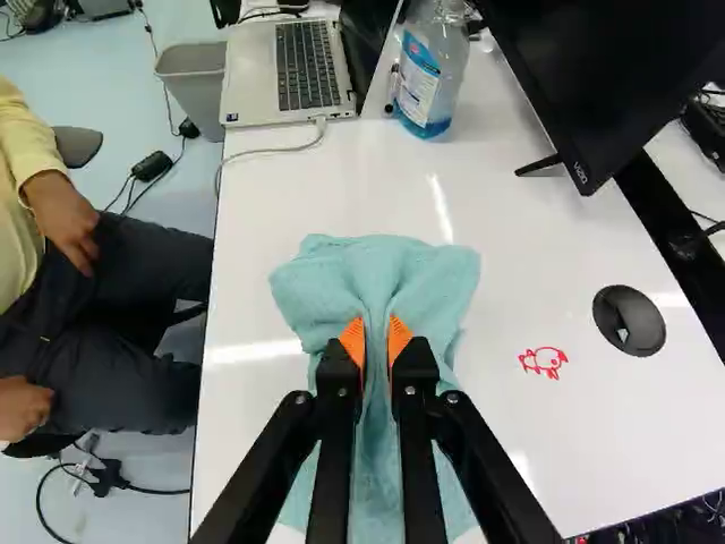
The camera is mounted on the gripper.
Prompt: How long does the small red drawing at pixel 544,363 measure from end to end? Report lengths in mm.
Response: 47

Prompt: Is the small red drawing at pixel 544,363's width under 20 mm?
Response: no

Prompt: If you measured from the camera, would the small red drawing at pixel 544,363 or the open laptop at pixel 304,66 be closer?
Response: small red drawing

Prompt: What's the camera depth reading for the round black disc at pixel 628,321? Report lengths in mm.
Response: 322

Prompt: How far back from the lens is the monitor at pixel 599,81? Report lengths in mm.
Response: 303

